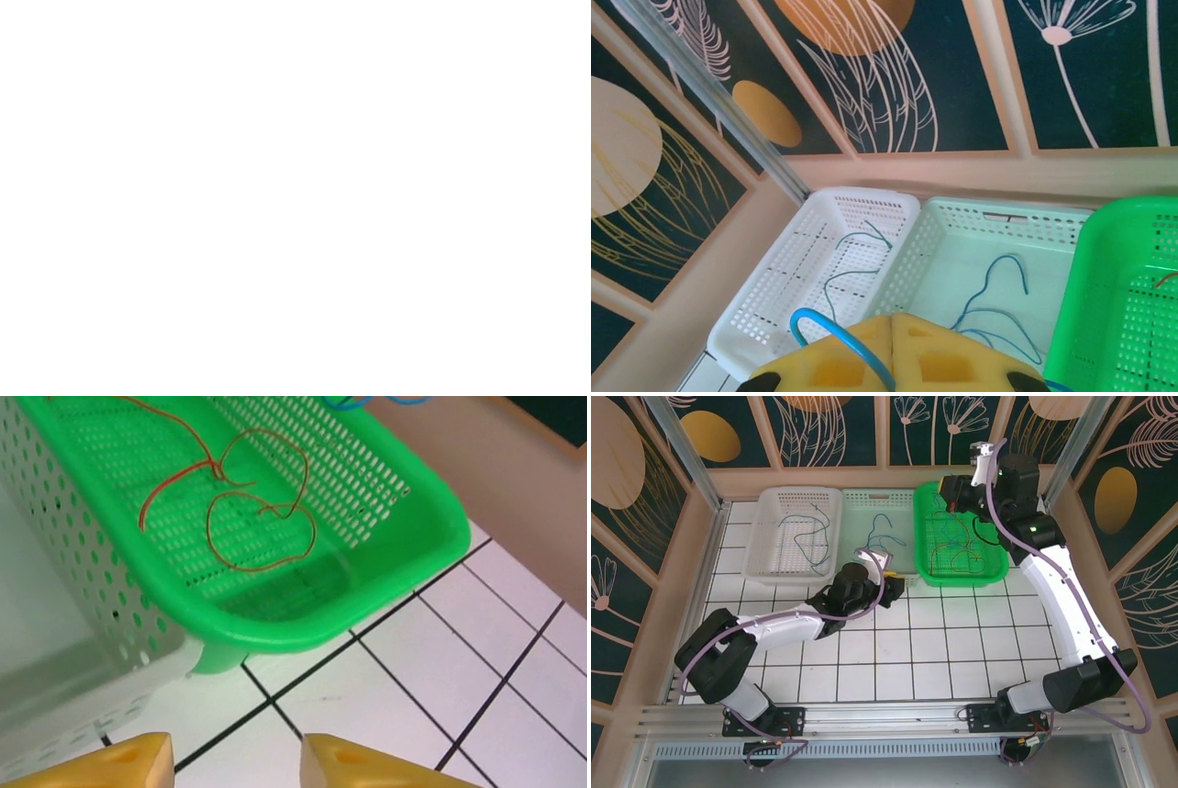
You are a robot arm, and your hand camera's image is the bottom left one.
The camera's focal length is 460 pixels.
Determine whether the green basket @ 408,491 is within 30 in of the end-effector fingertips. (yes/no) yes
